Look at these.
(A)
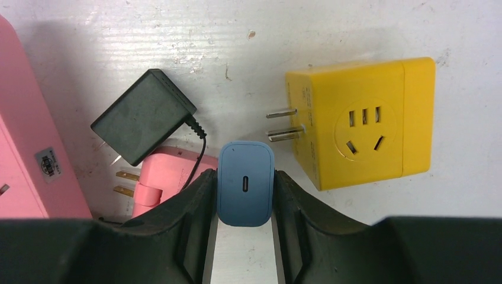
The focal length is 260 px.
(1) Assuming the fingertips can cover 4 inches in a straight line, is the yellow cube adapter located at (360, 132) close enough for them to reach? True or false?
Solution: True
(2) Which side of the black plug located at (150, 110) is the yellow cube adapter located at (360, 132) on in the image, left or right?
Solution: Right
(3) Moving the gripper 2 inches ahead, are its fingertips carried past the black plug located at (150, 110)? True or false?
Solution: True
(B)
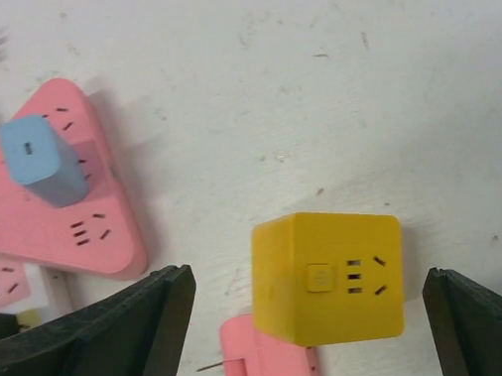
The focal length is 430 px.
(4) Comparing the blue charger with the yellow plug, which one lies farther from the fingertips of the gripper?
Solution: The blue charger
